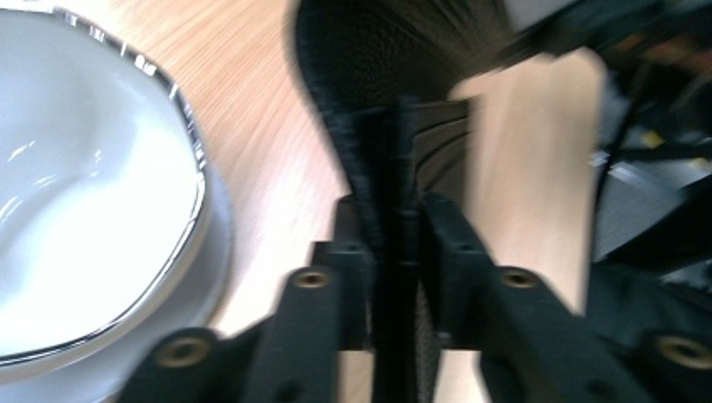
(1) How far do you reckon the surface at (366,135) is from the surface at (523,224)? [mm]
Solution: 208 mm
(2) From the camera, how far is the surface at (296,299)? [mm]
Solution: 64 mm
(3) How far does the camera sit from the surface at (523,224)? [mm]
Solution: 264 mm
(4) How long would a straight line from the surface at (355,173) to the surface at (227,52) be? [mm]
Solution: 231 mm
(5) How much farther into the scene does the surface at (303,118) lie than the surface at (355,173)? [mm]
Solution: 171 mm
